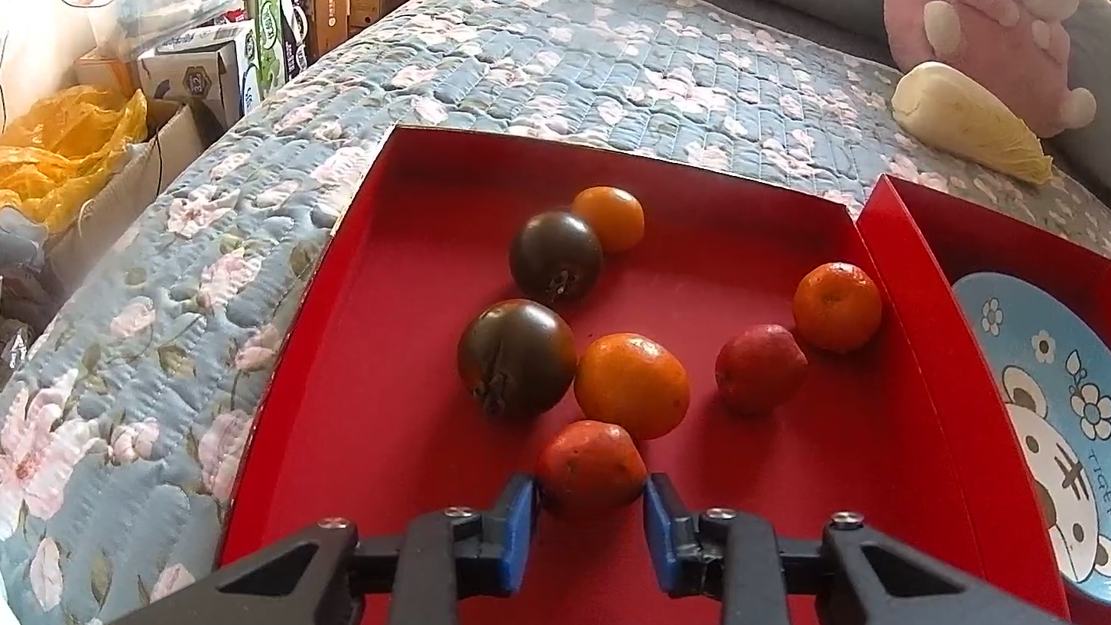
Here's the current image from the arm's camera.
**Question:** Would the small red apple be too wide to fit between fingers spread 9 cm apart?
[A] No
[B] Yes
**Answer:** [A] No

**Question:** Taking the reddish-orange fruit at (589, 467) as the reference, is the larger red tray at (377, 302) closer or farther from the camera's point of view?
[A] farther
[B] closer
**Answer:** [A] farther

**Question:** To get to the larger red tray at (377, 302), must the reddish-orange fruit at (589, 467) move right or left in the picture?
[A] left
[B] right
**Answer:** [A] left

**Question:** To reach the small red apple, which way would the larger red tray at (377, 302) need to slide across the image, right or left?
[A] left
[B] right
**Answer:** [B] right

